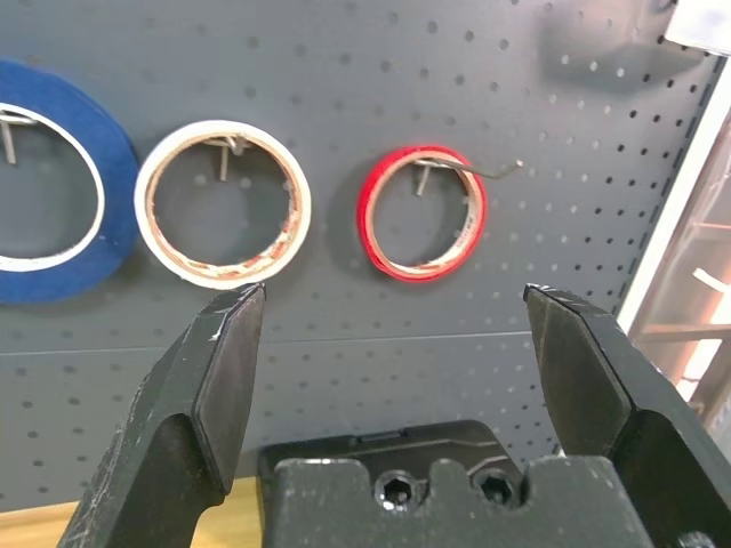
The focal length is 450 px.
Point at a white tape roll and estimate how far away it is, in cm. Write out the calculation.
Pixel: (226, 276)
Opposite edges: (160, 142), (284, 265)
Apparent span = √((284 - 160)² + (265 - 142)²) = 175 px
Physical span ≈ 8.9 cm
Depth = focal length · physical span / apparent span = 450 · 8.9 / 175 = 22.9 cm
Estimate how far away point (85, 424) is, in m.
0.28
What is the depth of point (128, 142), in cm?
22.5
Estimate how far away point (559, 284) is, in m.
0.37
